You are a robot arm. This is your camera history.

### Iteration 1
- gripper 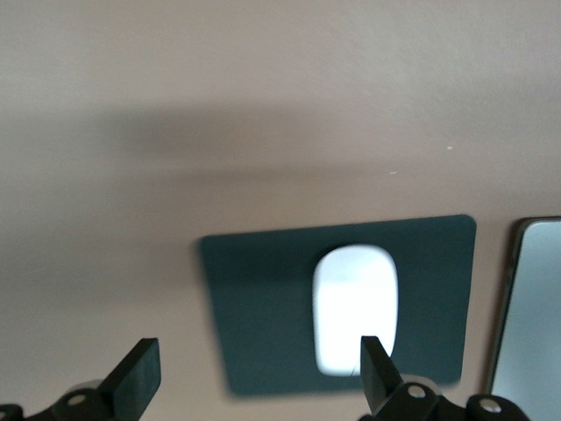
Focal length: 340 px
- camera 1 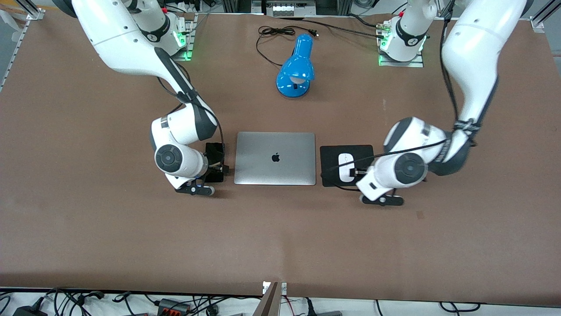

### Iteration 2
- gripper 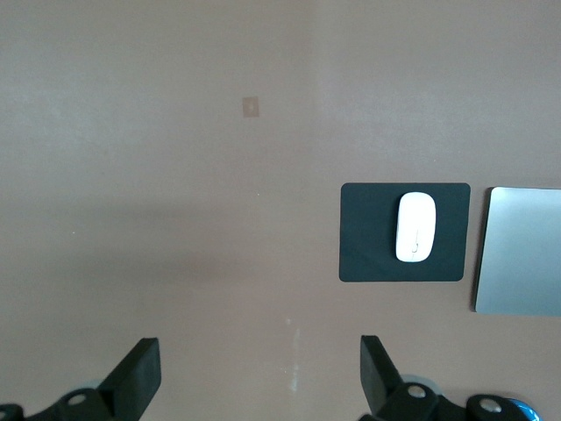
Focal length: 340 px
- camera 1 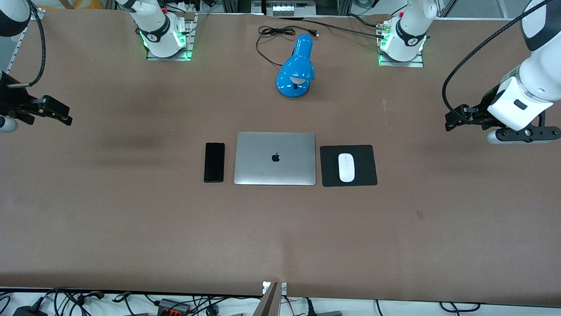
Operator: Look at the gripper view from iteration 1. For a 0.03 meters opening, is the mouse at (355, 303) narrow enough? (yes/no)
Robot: No.
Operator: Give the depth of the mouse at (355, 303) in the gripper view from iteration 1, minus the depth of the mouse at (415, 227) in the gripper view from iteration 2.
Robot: -0.273 meters.
